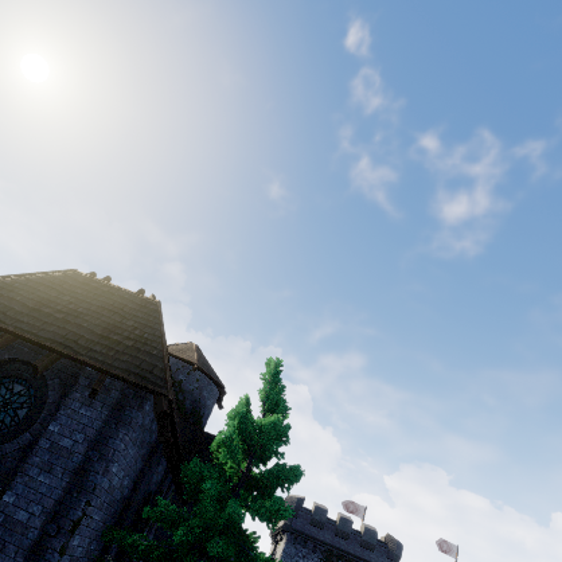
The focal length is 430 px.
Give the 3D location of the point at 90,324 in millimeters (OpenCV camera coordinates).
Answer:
(-4915, 1158, 10564)

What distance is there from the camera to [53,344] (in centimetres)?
938

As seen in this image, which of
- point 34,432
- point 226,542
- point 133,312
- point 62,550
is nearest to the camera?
point 62,550

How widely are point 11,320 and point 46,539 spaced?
194 inches

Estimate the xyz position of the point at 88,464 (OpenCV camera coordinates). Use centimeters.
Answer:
(-405, 387, 844)

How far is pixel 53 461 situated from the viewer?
8184 mm

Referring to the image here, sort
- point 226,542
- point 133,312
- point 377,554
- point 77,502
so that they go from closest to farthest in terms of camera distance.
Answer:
point 77,502 → point 226,542 → point 133,312 → point 377,554

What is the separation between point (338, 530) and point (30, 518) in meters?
40.3

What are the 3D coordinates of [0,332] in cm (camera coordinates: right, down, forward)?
(-691, 130, 988)

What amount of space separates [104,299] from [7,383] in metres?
3.39

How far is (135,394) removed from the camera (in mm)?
9453

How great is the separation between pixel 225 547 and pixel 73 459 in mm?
3814

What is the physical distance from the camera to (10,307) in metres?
10.2

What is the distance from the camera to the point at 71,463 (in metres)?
8.23

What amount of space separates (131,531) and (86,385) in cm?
403

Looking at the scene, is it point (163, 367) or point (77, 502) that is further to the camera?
point (163, 367)

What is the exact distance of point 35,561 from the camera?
289 inches

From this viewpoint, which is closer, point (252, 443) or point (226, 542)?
point (226, 542)

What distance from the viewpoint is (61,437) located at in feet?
27.8

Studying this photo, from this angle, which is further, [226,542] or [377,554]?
[377,554]

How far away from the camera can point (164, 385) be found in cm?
937

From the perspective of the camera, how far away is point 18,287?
1110 centimetres

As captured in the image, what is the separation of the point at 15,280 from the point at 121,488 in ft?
20.9
